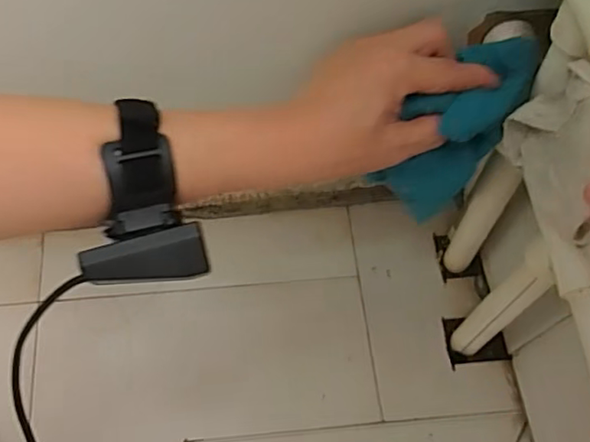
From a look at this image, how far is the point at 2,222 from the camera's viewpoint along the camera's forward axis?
294 millimetres

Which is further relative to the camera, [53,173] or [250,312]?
[250,312]

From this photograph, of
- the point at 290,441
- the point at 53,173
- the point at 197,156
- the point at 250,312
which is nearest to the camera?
the point at 53,173

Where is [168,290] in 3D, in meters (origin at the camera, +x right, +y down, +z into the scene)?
(-0.118, 0.065, 0.557)

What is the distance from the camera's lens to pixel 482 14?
0.392m

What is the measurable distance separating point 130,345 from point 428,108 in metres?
0.344

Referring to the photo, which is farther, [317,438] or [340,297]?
[340,297]

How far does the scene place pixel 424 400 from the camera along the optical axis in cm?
51.9

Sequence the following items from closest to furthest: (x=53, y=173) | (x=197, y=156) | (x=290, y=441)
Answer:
(x=53, y=173), (x=197, y=156), (x=290, y=441)

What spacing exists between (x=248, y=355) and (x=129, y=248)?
0.807 feet

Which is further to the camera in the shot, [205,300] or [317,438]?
[205,300]

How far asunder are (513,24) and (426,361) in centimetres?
28.7

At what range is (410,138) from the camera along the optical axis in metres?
0.347

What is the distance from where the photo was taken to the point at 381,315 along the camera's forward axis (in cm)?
54.6

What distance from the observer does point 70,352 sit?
1.754ft

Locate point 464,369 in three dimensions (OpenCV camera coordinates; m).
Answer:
(0.148, 0.130, 0.531)

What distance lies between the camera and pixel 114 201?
311 millimetres

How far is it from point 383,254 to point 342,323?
79 mm

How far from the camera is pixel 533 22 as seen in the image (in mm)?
400

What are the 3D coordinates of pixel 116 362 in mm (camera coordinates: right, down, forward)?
(-161, 128, 536)

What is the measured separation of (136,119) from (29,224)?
0.251 ft

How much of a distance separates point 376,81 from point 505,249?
28.3 cm

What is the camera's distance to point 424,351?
536 mm
